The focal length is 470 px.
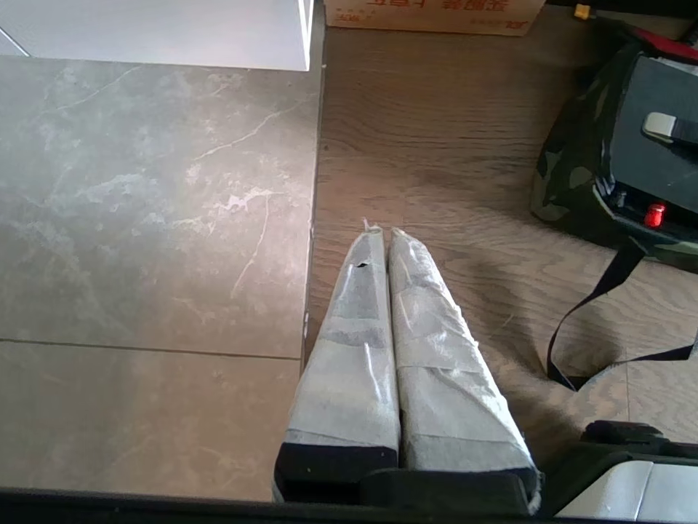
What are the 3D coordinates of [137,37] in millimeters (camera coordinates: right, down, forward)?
(-246, -260, 543)

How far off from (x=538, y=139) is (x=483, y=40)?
0.18 meters

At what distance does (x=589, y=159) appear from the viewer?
55.3 cm

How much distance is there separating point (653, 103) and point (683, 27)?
29.9cm

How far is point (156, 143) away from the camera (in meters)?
0.69

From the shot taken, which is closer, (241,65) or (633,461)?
(633,461)

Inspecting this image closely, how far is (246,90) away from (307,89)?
9.3 centimetres

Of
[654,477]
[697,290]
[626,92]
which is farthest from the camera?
[697,290]

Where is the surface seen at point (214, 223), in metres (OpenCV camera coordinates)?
(-0.192, -0.054, 0.665)

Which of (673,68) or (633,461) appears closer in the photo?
(633,461)

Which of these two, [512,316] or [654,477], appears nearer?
[654,477]

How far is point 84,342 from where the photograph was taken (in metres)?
0.63

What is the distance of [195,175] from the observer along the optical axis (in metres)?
0.68

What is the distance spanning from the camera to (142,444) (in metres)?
0.61

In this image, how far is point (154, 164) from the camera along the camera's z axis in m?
0.68

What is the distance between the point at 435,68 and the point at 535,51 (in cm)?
15.8

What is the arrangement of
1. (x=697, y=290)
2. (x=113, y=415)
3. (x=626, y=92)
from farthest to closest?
(x=697, y=290)
(x=113, y=415)
(x=626, y=92)

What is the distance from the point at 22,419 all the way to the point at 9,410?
2.2 centimetres

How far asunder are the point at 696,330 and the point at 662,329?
47 mm

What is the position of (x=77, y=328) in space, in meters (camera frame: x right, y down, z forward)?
(-0.371, 0.091, 0.632)

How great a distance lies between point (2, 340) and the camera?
0.63 metres

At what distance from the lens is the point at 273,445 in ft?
2.00

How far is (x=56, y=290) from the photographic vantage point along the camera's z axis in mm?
641
